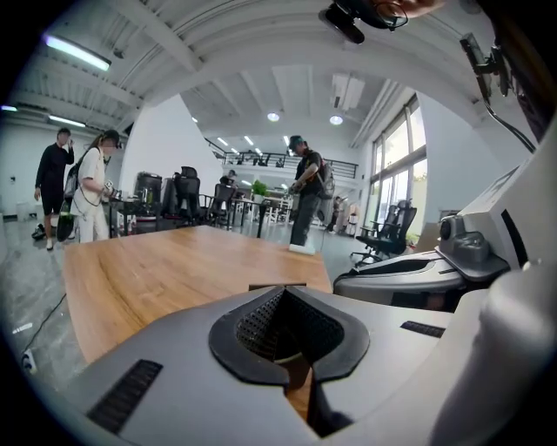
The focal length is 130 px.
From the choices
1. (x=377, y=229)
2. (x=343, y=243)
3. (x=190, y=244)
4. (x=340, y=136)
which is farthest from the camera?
(x=340, y=136)

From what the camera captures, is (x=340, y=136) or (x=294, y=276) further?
(x=340, y=136)

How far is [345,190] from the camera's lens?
19.351ft

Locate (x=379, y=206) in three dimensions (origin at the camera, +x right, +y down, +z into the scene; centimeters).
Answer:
(343.7, -54.9, 396.0)

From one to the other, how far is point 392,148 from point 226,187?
17.334 feet

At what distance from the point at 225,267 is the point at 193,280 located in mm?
141

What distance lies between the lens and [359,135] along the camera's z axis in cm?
468.7

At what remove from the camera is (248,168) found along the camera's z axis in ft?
20.599

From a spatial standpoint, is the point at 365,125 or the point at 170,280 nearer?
the point at 170,280

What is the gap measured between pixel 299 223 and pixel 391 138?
198.79 inches

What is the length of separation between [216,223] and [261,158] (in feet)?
15.931

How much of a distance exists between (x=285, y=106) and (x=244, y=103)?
6.263 ft

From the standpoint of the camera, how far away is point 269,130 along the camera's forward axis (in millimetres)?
5803

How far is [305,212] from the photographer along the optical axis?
1518mm

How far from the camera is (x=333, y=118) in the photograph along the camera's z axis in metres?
4.351

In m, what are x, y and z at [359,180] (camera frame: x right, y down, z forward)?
(3.616, -1.893, 5.410)

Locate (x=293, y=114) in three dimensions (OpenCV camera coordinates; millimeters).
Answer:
(612, -5022, 5142)

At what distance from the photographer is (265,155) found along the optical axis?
6.494 metres

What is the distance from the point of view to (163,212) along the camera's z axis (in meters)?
2.663

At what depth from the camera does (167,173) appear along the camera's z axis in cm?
266.8

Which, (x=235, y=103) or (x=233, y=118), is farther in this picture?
(x=233, y=118)

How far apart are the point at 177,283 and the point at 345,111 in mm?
6724

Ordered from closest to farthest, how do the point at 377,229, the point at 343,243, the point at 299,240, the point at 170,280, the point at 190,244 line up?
1. the point at 170,280
2. the point at 190,244
3. the point at 299,240
4. the point at 377,229
5. the point at 343,243
